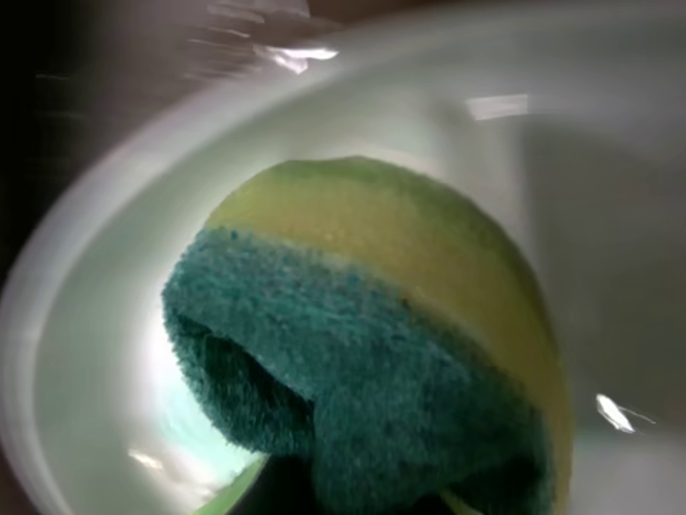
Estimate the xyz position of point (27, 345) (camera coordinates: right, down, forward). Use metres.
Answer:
(-0.063, 0.018, 0.092)

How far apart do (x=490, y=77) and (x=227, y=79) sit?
37 millimetres

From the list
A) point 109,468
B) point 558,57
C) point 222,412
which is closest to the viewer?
point 558,57

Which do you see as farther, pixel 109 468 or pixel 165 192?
pixel 109 468

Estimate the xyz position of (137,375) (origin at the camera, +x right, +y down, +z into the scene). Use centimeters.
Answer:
(-4.3, 2.5, 9.7)

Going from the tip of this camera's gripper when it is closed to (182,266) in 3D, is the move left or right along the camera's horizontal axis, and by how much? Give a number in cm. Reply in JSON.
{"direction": "left", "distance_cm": 2.6}

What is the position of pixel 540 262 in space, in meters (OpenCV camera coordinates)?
(0.032, 0.001, 0.075)

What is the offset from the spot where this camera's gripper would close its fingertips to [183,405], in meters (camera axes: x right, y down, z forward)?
(-0.033, -0.002, 0.004)

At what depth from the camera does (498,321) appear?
2.75 inches

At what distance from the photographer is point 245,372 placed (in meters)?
0.079

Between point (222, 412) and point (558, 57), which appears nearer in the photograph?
point (558, 57)

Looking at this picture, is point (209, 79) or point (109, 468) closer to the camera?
point (209, 79)

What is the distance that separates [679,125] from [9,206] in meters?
0.108

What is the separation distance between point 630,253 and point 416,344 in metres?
0.037

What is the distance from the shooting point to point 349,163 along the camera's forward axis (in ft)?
0.236

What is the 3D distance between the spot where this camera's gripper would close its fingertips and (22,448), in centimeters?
7.2

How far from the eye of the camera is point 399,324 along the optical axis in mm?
65

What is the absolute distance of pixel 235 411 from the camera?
0.081 m

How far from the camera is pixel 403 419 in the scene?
6.5cm

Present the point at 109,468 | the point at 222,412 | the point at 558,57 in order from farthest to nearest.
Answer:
the point at 109,468 → the point at 222,412 → the point at 558,57

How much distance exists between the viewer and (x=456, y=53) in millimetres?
63

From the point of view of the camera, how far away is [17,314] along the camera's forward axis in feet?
0.294

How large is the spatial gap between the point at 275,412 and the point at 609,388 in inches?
2.38

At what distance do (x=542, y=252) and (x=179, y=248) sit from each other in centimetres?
6.1

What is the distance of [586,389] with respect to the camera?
0.084m
